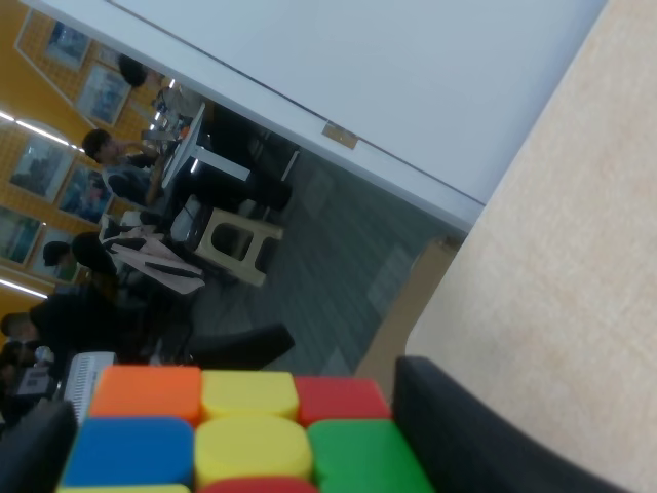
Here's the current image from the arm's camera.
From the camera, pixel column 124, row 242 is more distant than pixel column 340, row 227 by 0.49 m.
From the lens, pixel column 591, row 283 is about 0.54 m away.
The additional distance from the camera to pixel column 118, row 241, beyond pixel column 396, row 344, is 1.69 m.
